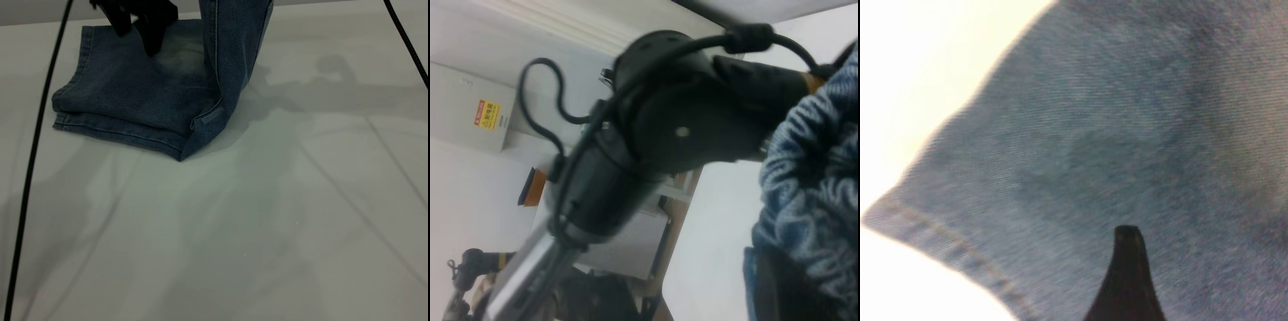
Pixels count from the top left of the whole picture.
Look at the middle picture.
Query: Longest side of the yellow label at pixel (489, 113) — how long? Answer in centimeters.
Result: 19.7
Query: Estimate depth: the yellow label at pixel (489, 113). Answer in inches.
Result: 115.5
